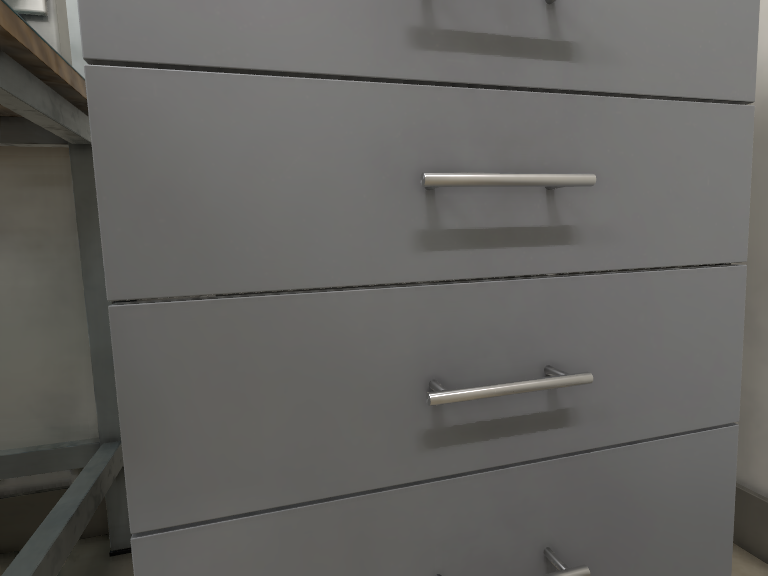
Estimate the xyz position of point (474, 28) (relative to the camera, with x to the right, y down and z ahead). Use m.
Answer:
(0.083, -0.239, 0.417)

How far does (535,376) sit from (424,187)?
0.226 meters

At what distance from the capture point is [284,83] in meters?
0.377

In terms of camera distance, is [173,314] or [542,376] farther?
[542,376]

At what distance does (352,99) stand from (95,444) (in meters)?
0.715

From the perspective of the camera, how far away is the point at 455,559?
1.523 feet

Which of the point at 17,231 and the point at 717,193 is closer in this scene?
the point at 717,193

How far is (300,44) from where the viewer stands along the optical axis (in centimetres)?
37.8

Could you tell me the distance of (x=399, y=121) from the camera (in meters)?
0.406

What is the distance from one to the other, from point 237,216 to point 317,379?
0.517ft

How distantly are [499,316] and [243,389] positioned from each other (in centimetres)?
25.1

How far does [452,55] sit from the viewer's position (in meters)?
0.414

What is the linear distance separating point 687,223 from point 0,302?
101.9 cm

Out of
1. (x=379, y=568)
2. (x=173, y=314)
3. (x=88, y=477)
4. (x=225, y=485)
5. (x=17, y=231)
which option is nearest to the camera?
(x=173, y=314)

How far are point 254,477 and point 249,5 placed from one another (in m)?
0.396

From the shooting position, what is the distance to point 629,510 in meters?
0.521

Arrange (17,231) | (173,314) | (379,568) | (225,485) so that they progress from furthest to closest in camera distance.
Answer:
(17,231)
(379,568)
(225,485)
(173,314)

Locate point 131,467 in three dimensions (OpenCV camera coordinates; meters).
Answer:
(-0.207, 0.147, 0.372)

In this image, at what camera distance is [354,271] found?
0.408 metres

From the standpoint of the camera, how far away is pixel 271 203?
15.08 inches

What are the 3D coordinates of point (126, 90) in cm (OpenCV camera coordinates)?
(-19.7, -15.1, 34.7)

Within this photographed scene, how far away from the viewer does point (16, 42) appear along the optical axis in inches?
17.43

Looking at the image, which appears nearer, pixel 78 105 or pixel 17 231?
pixel 78 105
